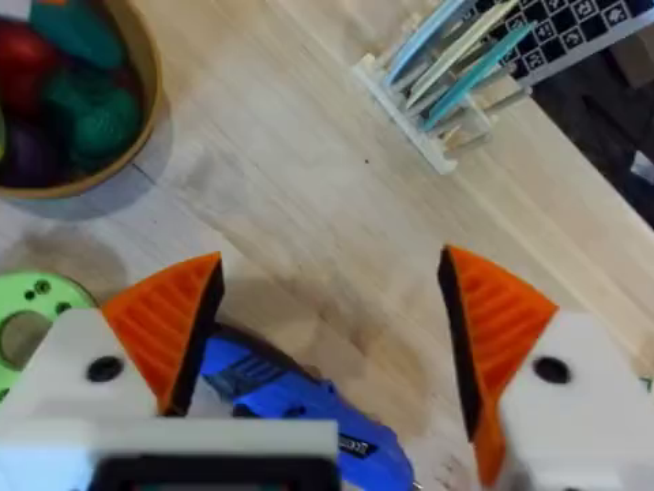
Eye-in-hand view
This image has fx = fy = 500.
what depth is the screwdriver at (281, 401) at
about 0.34 metres
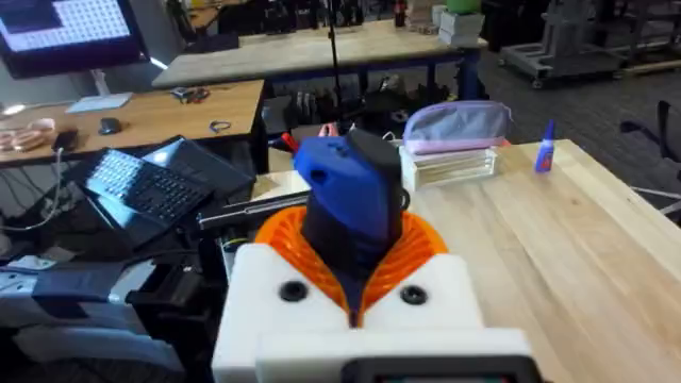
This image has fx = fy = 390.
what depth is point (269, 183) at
about 0.90 metres
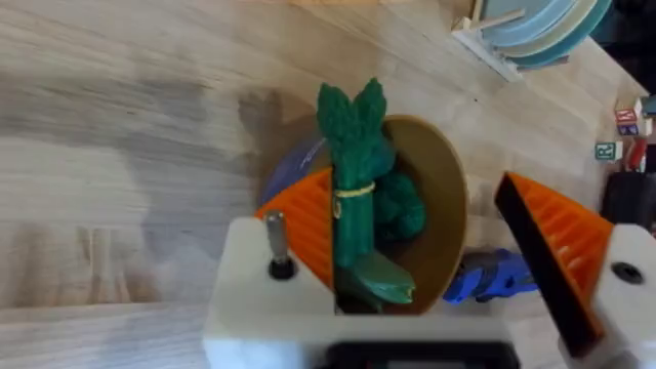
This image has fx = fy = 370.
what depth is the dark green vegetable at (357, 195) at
about 0.21 metres
